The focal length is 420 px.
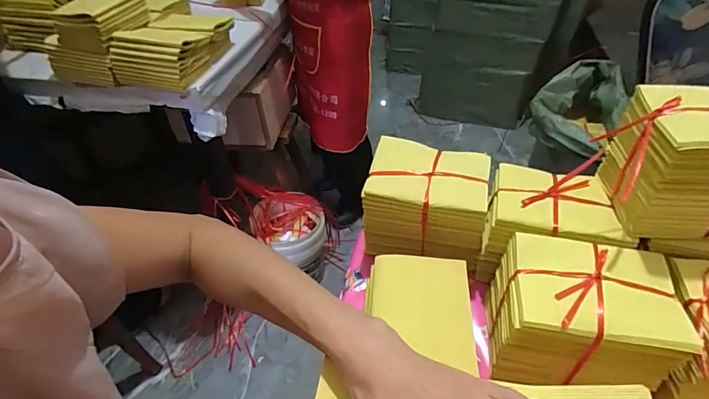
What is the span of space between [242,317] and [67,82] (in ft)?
2.725

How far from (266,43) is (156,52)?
0.378m

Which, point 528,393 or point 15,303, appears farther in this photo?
point 528,393

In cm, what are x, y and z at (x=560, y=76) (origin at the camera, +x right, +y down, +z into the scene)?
(73.0, -43.5, 148.1)

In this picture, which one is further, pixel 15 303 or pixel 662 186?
pixel 662 186

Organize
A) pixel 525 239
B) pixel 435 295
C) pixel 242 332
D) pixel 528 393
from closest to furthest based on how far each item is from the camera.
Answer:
pixel 528 393
pixel 525 239
pixel 435 295
pixel 242 332

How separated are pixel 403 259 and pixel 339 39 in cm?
94.4

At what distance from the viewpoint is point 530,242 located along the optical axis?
472 mm

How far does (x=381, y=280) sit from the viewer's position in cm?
54.7

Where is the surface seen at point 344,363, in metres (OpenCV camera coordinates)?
(-0.007, 0.114, 0.290)

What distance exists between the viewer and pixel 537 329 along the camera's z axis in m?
0.408

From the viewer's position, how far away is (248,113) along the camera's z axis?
1254 mm

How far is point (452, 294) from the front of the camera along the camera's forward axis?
1.790ft

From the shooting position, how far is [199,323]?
139.6 centimetres

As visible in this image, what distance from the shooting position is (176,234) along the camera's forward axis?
38.8 cm

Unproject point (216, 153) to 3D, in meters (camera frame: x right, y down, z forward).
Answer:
(-0.452, -0.151, 1.370)

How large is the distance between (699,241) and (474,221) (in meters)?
0.239

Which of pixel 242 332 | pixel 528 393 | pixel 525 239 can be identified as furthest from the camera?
pixel 242 332

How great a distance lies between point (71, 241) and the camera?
287 millimetres

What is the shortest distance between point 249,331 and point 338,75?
870 mm

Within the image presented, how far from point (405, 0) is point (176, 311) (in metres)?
1.878

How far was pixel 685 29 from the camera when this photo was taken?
0.884m
